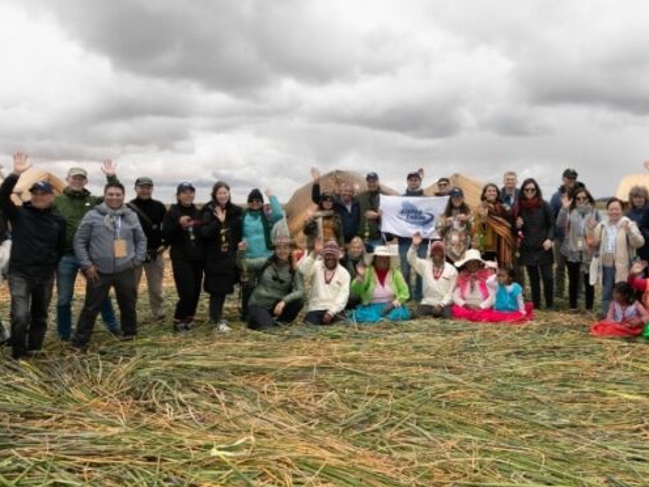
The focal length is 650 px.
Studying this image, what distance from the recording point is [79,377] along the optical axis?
5569mm

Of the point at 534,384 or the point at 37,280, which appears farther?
the point at 37,280

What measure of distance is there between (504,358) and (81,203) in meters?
4.89

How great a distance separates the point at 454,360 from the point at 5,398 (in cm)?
357

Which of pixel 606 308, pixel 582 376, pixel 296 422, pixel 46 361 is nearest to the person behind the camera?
pixel 296 422

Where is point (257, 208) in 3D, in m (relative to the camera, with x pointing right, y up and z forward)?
(-0.83, 0.45, 8.47)

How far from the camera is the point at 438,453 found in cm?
381

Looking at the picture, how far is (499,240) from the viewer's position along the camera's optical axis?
9484 millimetres

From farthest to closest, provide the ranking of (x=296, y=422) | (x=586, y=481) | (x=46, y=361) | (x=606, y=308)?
(x=606, y=308) > (x=46, y=361) > (x=296, y=422) > (x=586, y=481)

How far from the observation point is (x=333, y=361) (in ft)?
19.1

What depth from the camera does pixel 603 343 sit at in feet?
20.7

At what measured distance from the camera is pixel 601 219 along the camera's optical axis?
26.6ft

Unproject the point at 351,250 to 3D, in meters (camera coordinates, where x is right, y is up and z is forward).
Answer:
(0.39, -0.09, 8.63)

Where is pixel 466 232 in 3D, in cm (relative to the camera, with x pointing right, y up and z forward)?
(204, 16, 903)

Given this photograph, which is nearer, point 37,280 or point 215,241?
point 37,280

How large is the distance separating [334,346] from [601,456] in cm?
328

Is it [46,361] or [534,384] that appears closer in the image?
[534,384]

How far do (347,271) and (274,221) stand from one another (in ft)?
3.85

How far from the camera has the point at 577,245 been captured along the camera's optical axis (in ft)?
28.3

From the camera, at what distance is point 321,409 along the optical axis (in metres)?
4.67

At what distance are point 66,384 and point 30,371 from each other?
60cm

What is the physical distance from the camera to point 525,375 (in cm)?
534

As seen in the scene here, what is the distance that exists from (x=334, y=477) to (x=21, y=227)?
4.53 m
